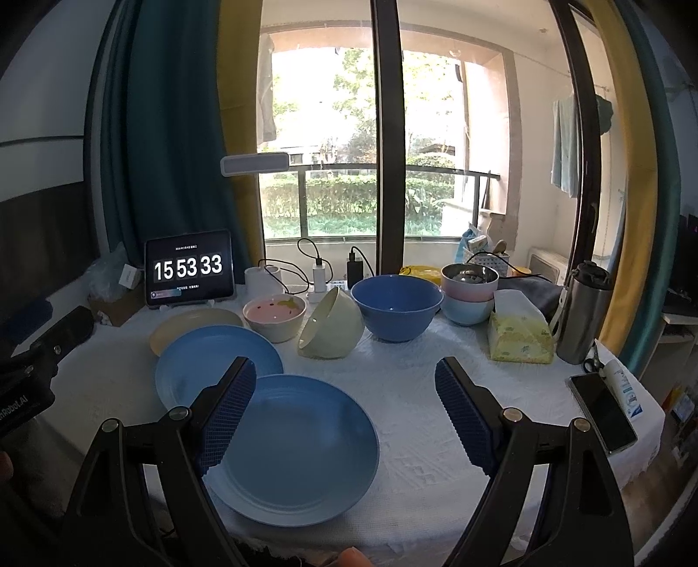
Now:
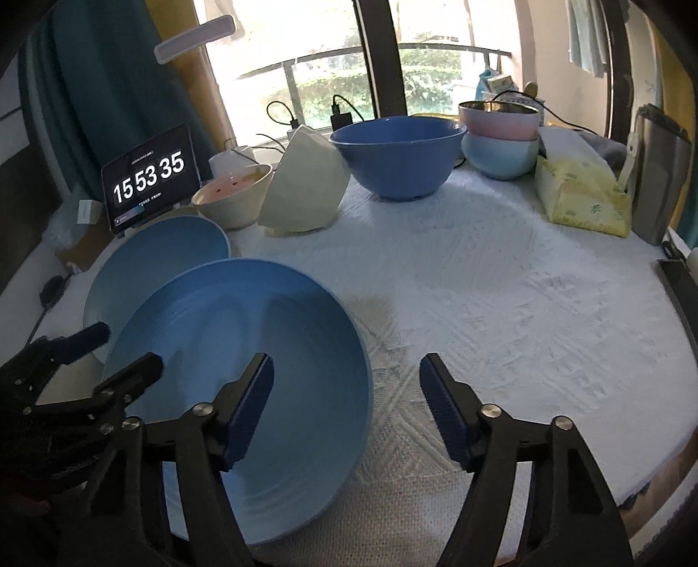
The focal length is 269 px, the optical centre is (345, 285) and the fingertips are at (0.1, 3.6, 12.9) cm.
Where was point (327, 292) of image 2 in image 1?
[355, 402]
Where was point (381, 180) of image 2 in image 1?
[383, 330]
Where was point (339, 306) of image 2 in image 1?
[360, 409]
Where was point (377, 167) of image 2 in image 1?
[381, 322]
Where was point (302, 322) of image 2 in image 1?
[337, 416]
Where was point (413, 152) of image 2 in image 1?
[407, 318]
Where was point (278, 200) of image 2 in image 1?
[321, 340]
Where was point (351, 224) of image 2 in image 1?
[359, 357]
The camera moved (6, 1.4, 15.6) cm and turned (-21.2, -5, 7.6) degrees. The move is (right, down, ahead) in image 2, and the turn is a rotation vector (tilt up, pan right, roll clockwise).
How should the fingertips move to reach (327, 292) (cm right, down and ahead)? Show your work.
In image 1: (355, 402)
Lens distortion: small
With the camera's turn undone = (355, 402) rotated by (21.2, 5, -7.6) degrees = (385, 293)
Disparity in x = 385 - 327 = 58 px
Pixels from centre = 385 - 345 = 40 px
Depth = (focal length · move right - pixels from centre · move ahead) / disparity = (269 · 6 - 40 · 15.6) / 58 = (1614 - 624) / 58 = 990 / 58 = 17.1 cm
Right of the camera = (x - centre x) · depth / focal length = (327 - 345) · 17.1 / 269 = -1.1 cm
Down from the camera = (y - centre y) · depth / focal length = (292 - 285) · 17.1 / 269 = 0.4 cm
From the fingertips = (right, down, depth) - fingertips = (-1.1, 0.4, 17.1) - (0.1, 3.6, 12.9) = (-1.2, -3.2, 4.2) cm
Would closing now pinch that exact spot? no
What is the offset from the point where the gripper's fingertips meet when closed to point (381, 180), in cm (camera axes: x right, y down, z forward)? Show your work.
In image 1: (383, 330)
Lens distortion: too large to triangulate
Estimated depth ≈ 27.1 cm
Right of the camera ≈ 3.9 cm
Down from the camera ≈ -11.2 cm
From the fingertips = (right, down, depth) - fingertips = (3.9, -11.2, 27.1) - (0.1, 3.6, 12.9) = (3.8, -14.8, 14.2) cm
Would closing now pinch that exact spot? no
